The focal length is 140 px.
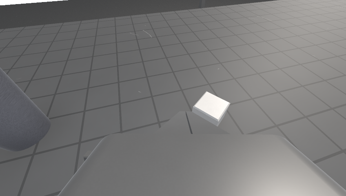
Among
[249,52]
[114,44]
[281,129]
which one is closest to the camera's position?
[281,129]

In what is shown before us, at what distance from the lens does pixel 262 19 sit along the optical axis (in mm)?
400

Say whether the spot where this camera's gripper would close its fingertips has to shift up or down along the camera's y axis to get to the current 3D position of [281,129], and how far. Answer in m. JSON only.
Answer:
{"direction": "down", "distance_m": 0.020}

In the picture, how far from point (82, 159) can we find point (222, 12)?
519 mm

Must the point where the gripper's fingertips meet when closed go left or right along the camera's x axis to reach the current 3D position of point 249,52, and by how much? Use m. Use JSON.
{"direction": "right", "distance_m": 0.144}

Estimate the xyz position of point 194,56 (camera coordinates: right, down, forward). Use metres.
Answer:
(0.043, -0.082, 0.278)

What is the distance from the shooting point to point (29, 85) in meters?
0.224

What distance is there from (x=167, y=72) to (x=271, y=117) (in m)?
0.167

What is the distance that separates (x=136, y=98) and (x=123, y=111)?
2.8cm

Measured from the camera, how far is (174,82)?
22.9cm

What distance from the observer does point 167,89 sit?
0.713 feet

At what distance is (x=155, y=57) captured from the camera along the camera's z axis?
275mm

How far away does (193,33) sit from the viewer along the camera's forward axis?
1.126ft

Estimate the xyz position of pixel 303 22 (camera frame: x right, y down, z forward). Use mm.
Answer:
(364, -212, 390)

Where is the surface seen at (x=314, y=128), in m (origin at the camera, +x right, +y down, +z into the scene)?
(0.174, 0.037, 0.172)

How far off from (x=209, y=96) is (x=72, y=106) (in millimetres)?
188

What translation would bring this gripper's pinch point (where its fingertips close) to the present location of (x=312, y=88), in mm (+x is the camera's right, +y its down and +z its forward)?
(204, -32, 69)

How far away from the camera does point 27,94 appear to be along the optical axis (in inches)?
8.33

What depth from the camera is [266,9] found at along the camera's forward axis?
458mm

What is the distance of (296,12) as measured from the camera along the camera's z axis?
0.439 metres

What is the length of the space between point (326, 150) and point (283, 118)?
0.049 meters

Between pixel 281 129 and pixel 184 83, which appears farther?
pixel 184 83

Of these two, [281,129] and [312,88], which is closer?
[281,129]

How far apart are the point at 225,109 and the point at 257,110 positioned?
0.068m

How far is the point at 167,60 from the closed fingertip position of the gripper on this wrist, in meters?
0.153

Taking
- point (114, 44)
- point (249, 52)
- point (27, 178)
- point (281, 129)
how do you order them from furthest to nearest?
point (114, 44), point (249, 52), point (281, 129), point (27, 178)
